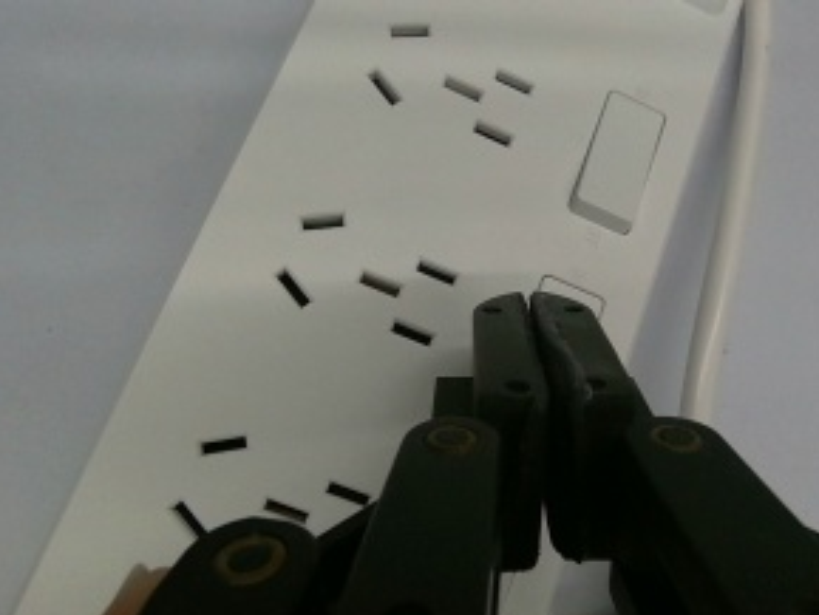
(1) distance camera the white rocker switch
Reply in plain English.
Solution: The camera is 0.128 metres from the white rocker switch.
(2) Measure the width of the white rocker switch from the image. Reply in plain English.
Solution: I'd estimate 0.014 metres.
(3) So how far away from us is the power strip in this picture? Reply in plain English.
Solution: Maybe 0.112 metres.
